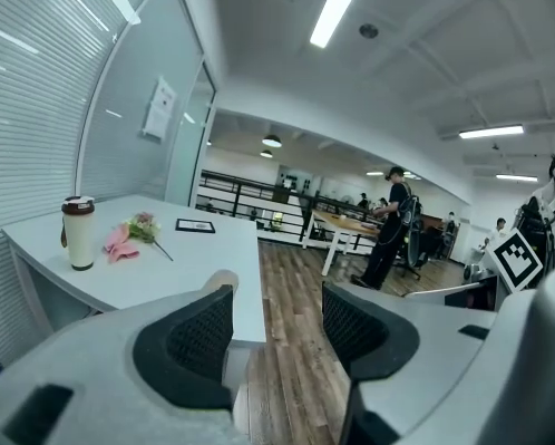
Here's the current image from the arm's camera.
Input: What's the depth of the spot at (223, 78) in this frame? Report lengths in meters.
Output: 2.13
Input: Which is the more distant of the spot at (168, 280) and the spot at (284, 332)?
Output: spot at (284, 332)
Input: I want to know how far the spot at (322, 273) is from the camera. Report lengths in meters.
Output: 2.25
